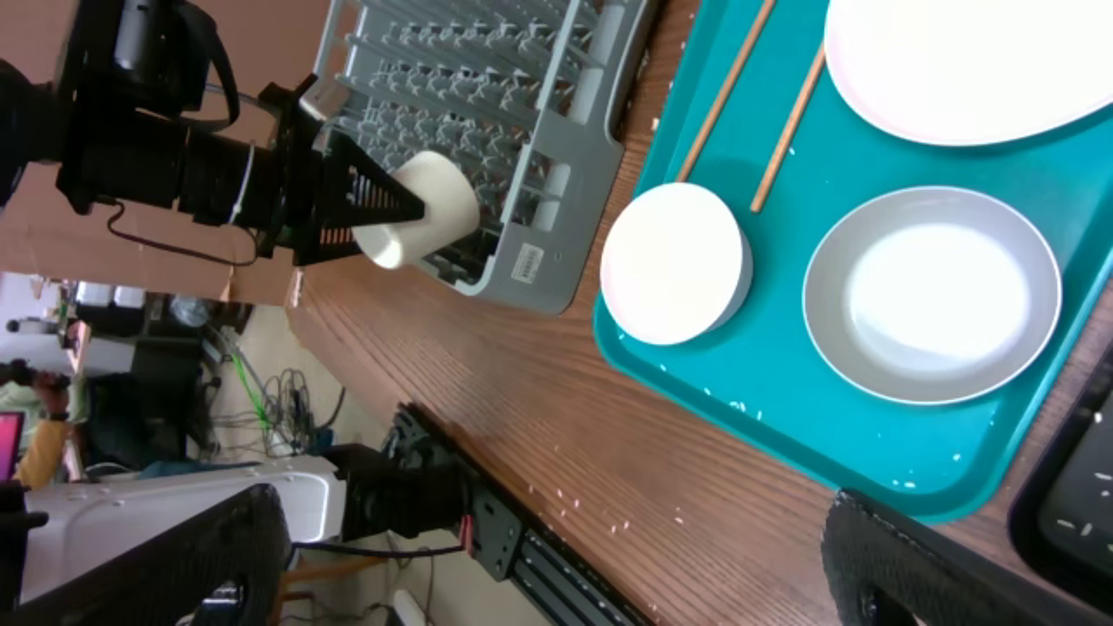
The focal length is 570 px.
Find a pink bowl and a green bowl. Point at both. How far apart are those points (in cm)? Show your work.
Pink bowl: at (675, 261), depth: about 43.7 cm
Green bowl: at (931, 296), depth: about 33.7 cm
Offset across the image: about 13.6 cm
Depth offset = 43.7 - 33.7 = 10.0 cm
Distance = sqrt(offset across the image^2 + depth offset^2) = sqrt(13.6^2 + 10.0^2) = 16.9 cm
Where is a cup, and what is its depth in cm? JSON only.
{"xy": [433, 202], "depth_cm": 45.1}
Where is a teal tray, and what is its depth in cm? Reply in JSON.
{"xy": [818, 452], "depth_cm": 37.4}
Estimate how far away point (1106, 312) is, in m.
0.29
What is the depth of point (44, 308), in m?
2.87
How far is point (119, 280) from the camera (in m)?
0.78
